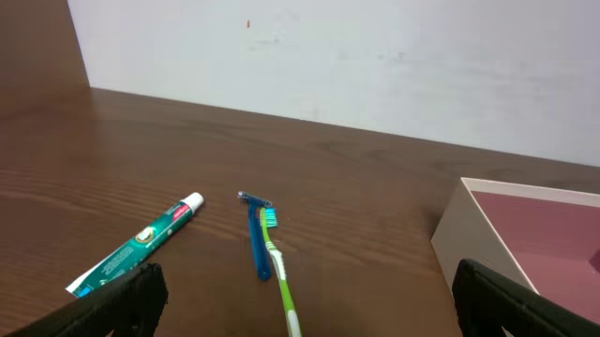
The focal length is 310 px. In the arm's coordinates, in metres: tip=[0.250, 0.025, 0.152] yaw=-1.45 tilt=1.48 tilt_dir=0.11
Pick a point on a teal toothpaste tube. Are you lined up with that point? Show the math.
Teal toothpaste tube: at (132, 253)
Spot straight below the gripper: below the image
Error right in the image ~ -0.139 m
Error up in the image ~ 0.136 m
Image right, in the arm's axes = (cos(yaw), sin(yaw)) = (cos(-1.45), sin(-1.45)) = (0.121, -0.993)
Image up, in the arm's axes = (-sin(yaw), cos(yaw)) = (0.993, 0.121)
Move = error right * image right + error up * image up = -0.139 * (0.121, -0.993) + 0.136 * (0.993, 0.121) = (0.118, 0.154) m
Goal = tip + move = (0.250, 0.025) + (0.118, 0.154) = (0.368, 0.179) m
Length of the move = sqrt(0.118**2 + 0.154**2) = 0.194 m
Lined up (within 0.02 m)? 0.194 >= 0.02, so no
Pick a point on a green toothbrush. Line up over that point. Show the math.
Green toothbrush: at (267, 212)
Spot straight below the gripper: below the image
Error right in the image ~ -0.020 m
Error up in the image ~ 0.215 m
Image right, in the arm's axes = (cos(yaw), sin(yaw)) = (cos(-1.45), sin(-1.45)) = (0.121, -0.993)
Image up, in the arm's axes = (-sin(yaw), cos(yaw)) = (0.993, 0.121)
Move = error right * image right + error up * image up = -0.020 * (0.121, -0.993) + 0.215 * (0.993, 0.121) = (0.211, 0.046) m
Goal = tip + move = (0.250, 0.025) + (0.211, 0.046) = (0.461, 0.071) m
Length of the move = sqrt(0.211**2 + 0.046**2) = 0.216 m
Lined up already (within 0.02 m)? 0.216 >= 0.02, so no
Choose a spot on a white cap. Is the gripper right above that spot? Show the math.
White cap: at (194, 199)
Spot straight below the gripper: below the image
Error right in the image ~ -0.104 m
Error up in the image ~ 0.214 m
Image right, in the arm's axes = (cos(yaw), sin(yaw)) = (cos(-1.45), sin(-1.45)) = (0.121, -0.993)
Image up, in the arm's axes = (-sin(yaw), cos(yaw)) = (0.993, 0.121)
Move = error right * image right + error up * image up = -0.104 * (0.121, -0.993) + 0.214 * (0.993, 0.121) = (0.200, 0.129) m
Goal = tip + move = (0.250, 0.025) + (0.200, 0.129) = (0.450, 0.154) m
Length of the move = sqrt(0.200**2 + 0.129**2) = 0.238 m
Lined up (within 0.02 m)? 0.238 >= 0.02, so no
